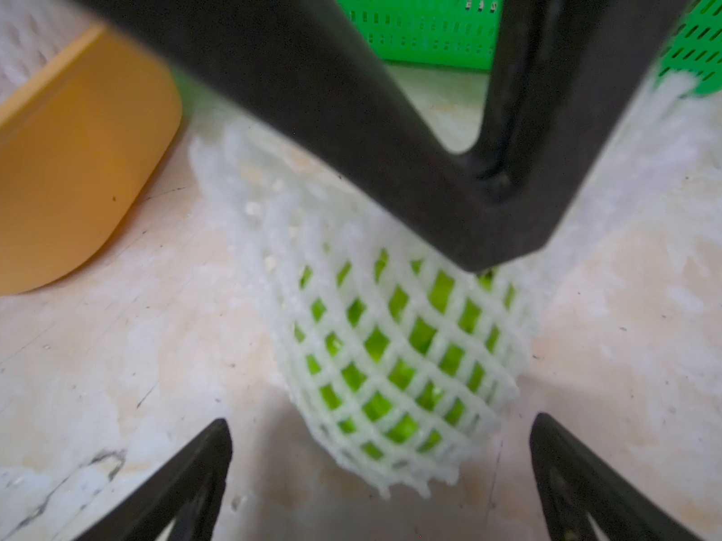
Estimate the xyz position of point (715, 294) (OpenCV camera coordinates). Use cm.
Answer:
(17.4, 1.1, 14.1)

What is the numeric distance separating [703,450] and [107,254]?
26.6 centimetres

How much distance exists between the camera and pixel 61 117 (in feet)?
0.361

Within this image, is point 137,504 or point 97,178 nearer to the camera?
point 137,504

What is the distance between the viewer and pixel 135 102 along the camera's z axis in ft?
0.463

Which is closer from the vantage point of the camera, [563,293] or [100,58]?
[100,58]

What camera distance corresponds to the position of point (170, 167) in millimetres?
178

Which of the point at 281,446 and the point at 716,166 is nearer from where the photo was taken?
the point at 281,446

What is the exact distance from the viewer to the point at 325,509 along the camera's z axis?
106 millimetres

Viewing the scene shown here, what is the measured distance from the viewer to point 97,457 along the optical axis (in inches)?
4.48

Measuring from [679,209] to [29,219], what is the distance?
0.305m

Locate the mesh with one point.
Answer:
[406, 365]

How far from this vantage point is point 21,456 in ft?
0.375

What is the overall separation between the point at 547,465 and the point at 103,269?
7.63 inches

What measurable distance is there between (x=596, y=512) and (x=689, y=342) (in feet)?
0.374

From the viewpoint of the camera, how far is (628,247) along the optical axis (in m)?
0.153

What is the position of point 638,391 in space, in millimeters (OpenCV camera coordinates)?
(115, 47, 121)

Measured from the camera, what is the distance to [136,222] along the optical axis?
0.525ft
